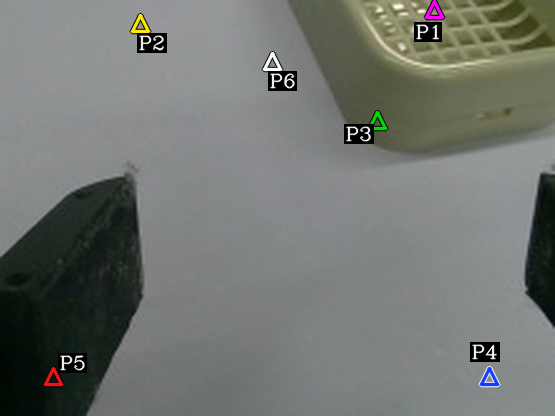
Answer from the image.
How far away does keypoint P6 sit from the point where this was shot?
198mm
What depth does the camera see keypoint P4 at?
141mm
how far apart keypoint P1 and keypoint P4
134mm
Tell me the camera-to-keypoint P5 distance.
69mm
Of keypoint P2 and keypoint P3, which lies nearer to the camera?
keypoint P3
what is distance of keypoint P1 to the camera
201mm
